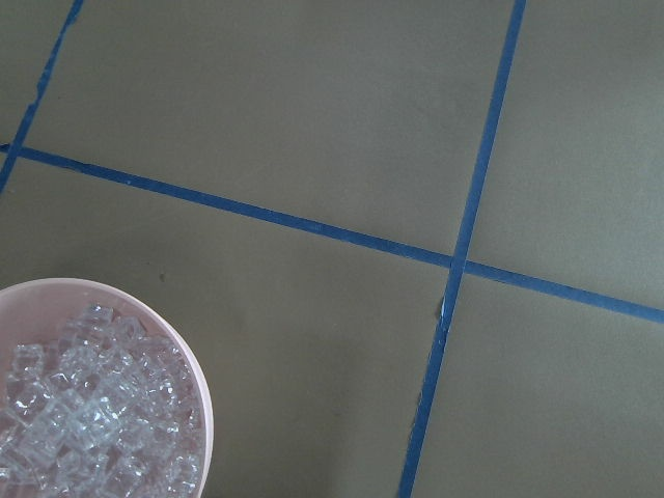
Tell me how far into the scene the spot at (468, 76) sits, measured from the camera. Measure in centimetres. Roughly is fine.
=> Seen from the camera, the spot at (468, 76) lies at a depth of 42 cm.
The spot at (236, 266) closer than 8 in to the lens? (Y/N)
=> N
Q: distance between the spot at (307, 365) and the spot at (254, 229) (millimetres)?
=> In the real scene, the spot at (307, 365) and the spot at (254, 229) are separated by 121 mm, point to point.
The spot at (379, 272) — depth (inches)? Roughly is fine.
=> The z-distance from the camera to the spot at (379, 272) is 15 in.
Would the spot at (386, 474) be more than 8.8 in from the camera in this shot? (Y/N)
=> Y
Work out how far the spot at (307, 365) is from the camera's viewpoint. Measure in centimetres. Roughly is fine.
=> The distance from the camera to the spot at (307, 365) is 38 cm.
